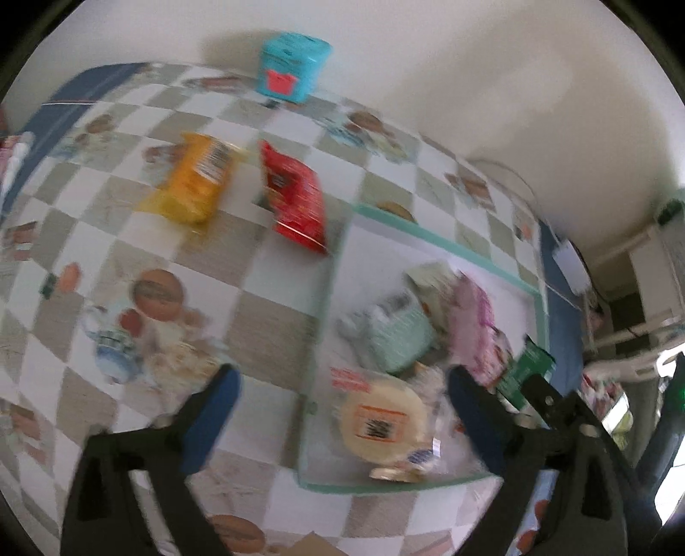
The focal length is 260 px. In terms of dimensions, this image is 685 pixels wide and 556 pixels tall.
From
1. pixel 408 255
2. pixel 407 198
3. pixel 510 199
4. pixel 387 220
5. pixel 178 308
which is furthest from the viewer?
pixel 510 199

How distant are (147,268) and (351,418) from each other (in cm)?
19.4

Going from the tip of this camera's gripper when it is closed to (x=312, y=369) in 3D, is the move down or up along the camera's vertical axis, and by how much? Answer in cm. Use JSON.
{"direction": "down", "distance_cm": 2.3}

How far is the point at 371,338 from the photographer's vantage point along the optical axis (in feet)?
0.621

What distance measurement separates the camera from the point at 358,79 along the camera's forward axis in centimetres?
29.6

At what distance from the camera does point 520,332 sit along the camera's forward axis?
289mm

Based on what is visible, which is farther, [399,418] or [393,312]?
[393,312]

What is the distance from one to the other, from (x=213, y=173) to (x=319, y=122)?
0.182m

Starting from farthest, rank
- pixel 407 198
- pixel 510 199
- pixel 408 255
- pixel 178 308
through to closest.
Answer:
pixel 510 199
pixel 407 198
pixel 408 255
pixel 178 308

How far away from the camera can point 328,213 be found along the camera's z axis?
9.64 inches

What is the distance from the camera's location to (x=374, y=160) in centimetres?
29.4

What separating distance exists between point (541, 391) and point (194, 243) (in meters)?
0.283

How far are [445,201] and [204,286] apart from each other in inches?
11.92

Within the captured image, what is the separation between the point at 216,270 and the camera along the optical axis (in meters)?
0.193

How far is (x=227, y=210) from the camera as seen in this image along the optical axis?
0.212 metres

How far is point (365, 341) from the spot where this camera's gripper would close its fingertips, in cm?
6.5

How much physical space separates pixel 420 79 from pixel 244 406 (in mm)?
447

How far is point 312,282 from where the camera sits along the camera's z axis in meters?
0.218

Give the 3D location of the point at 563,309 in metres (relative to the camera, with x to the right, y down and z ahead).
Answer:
(0.419, 0.029, 0.365)

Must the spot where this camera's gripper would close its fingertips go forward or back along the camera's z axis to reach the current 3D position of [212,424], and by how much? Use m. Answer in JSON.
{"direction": "back", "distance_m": 0.052}

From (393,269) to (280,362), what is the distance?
133 millimetres

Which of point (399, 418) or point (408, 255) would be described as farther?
point (408, 255)

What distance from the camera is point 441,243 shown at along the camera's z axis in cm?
25.1

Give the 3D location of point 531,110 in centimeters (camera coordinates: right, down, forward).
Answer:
(29.3, -28.3, 24.9)

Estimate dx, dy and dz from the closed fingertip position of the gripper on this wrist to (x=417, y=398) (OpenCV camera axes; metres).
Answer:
(0.048, 0.031, 0.022)

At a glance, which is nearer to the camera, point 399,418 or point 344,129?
point 399,418

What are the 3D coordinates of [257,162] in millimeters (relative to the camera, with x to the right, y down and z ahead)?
(-86, -136, 238)
